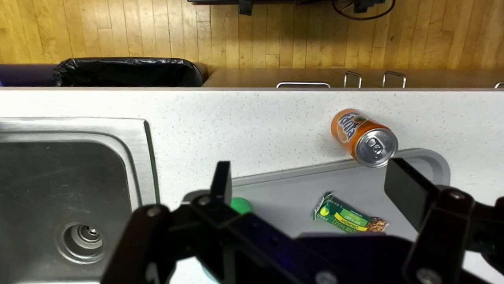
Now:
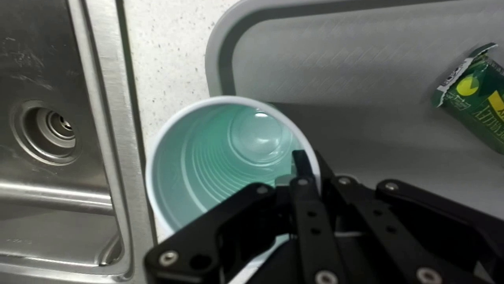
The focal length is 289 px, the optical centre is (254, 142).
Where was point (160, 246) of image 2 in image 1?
on the gripper
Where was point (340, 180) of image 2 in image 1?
on the gripper
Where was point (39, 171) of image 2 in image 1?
[72, 270]
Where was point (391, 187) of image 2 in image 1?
on the gripper
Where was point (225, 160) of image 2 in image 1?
hidden
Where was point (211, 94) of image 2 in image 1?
hidden
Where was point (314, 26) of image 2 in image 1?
[249, 188]
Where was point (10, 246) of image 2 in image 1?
out of view
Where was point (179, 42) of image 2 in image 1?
[181, 198]
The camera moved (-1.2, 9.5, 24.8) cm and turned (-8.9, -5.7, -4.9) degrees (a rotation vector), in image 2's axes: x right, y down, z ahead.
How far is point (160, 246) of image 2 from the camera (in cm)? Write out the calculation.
Match in image 1: it moves with the camera, so can't triangulate
Depth by eye ≈ 9.1 cm
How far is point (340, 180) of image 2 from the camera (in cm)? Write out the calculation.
Match in image 1: it moves with the camera, so can't triangulate
Depth by eye ≈ 12.9 cm
